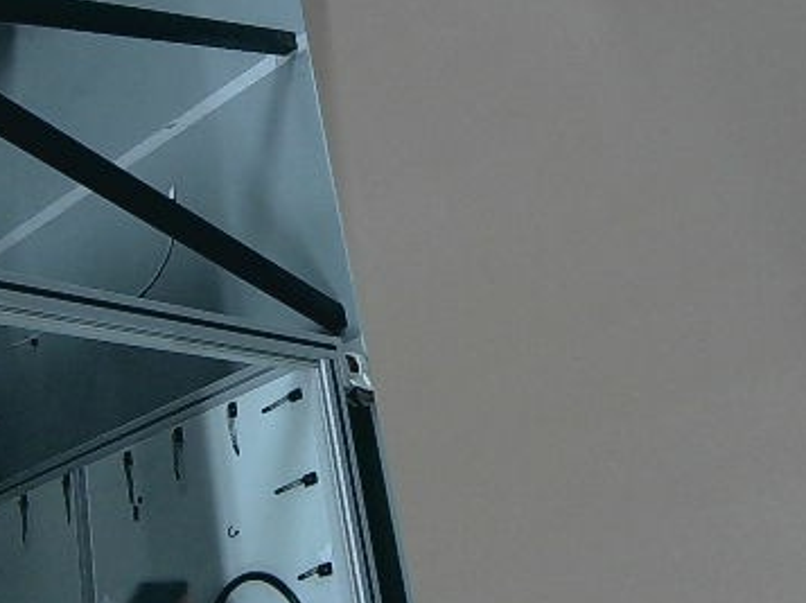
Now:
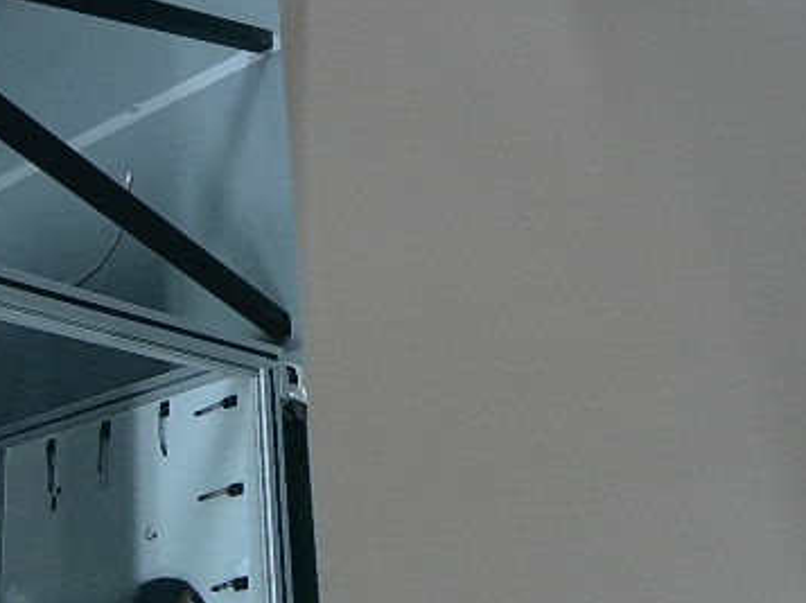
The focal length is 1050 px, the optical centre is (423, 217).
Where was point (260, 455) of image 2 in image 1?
[330, 443]
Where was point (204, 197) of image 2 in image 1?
[248, 200]
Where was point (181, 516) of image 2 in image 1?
[260, 511]
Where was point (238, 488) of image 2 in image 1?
[312, 478]
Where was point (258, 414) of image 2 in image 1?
[324, 404]
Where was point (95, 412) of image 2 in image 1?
[167, 420]
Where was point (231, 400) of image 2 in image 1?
[296, 394]
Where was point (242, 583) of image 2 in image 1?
[326, 569]
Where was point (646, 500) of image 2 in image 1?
[703, 411]
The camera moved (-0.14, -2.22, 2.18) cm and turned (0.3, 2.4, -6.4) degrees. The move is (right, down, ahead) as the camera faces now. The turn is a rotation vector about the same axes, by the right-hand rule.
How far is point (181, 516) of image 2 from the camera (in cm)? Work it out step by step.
In image 1: (260, 511)
Lens distortion: small
With the camera's turn undone = (260, 511) rotated by (-0.3, -2.4, 6.4) degrees = (182, 497)
Parallax in y = 497 - 516 = -19 px
Pixels from centre = 497 - 217 = 280 px
Depth = (focal length * move down - pixels from centre * move ahead) / parallax = (1050 * (-2.22) - 280 * 2.18) / (-19) = (-2331 - 610.4) / (-19) = -2941.4 / (-19) = 154.8 cm
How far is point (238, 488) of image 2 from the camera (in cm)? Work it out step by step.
In image 1: (312, 478)
Lens distortion: small
With the camera's turn undone = (312, 478) rotated by (-0.3, -2.4, 6.4) degrees = (238, 469)
Parallax in y = 469 - 488 = -19 px
Pixels from centre = 469 - 217 = 252 px
Depth = (focal length * move down - pixels from centre * move ahead) / parallax = (1050 * (-2.22) - 252 * 2.18) / (-19) = (-2331 - 549.36) / (-19) = -2880.36 / (-19) = 151.6 cm
